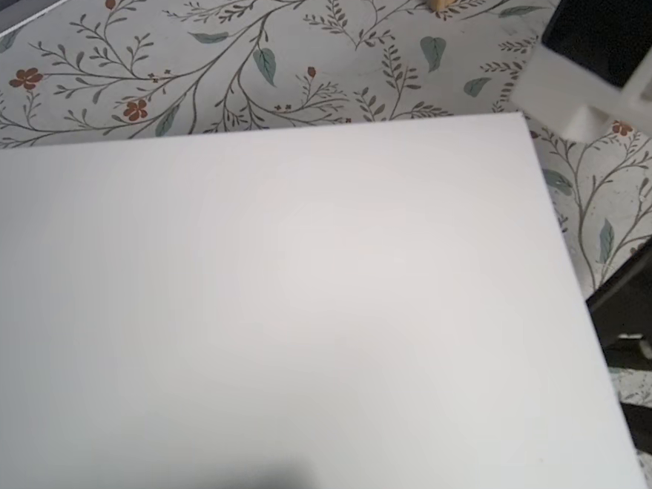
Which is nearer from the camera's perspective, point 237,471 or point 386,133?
point 237,471

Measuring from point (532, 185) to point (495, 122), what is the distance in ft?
0.07

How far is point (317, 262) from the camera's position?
12.2cm

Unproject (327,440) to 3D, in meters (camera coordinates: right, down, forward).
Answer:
(0.000, 0.039, 0.106)

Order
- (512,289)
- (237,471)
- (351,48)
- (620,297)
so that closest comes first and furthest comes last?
(237,471), (512,289), (620,297), (351,48)

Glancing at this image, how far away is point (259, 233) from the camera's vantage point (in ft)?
0.41

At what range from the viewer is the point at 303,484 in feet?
0.34

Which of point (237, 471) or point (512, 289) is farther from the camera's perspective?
point (512, 289)

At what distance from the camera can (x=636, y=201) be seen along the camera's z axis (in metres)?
0.31

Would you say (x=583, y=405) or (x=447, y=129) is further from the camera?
(x=447, y=129)

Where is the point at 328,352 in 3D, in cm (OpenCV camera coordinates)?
(0.0, 2.3, 11.3)

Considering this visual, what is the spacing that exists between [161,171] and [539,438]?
0.11 metres

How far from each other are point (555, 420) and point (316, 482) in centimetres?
5.4

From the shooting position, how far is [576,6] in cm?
14.9

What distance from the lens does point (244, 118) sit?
0.32 metres

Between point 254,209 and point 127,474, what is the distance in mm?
62

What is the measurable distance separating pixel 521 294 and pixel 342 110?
0.23m

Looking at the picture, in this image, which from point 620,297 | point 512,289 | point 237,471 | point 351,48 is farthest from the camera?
point 351,48

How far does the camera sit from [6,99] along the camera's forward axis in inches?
12.13

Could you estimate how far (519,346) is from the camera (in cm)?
11.7

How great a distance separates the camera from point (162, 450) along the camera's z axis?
103 millimetres

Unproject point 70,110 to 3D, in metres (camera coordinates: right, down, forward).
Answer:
(-0.160, -0.078, 0.308)

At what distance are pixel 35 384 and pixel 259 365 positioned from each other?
4.8 centimetres
